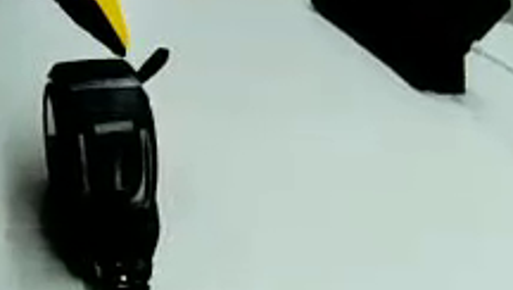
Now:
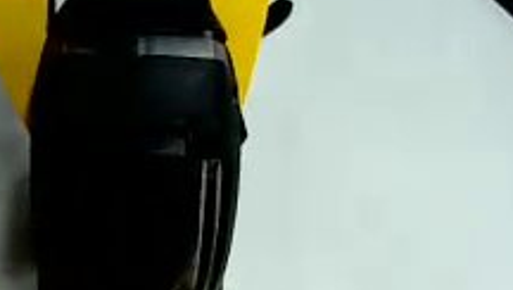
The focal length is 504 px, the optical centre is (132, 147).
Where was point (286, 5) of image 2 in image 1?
[163, 54]
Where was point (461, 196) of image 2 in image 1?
[298, 159]
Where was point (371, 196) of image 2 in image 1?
[234, 165]
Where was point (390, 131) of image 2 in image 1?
[244, 127]
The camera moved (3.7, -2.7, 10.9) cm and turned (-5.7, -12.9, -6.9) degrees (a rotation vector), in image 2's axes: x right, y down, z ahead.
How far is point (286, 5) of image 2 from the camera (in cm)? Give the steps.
Same point in image 1: (163, 54)
Lens distortion: too large to triangulate
Depth by eye ~ 30.5 cm
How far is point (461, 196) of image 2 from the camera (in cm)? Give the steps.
Same point in image 1: (298, 159)
Lens distortion: too large to triangulate
Depth by eye ~ 19.3 cm
